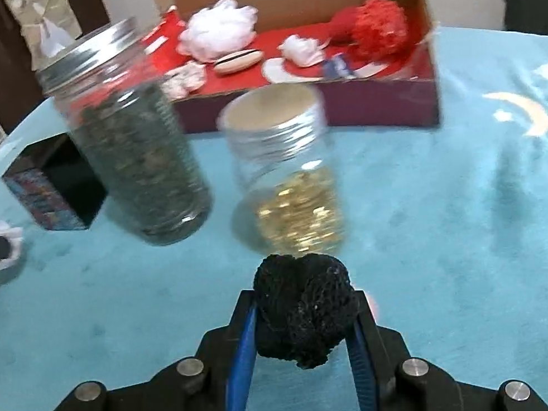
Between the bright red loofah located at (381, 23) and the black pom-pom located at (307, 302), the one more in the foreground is the black pom-pom.
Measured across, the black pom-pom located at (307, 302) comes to 0.03 metres.
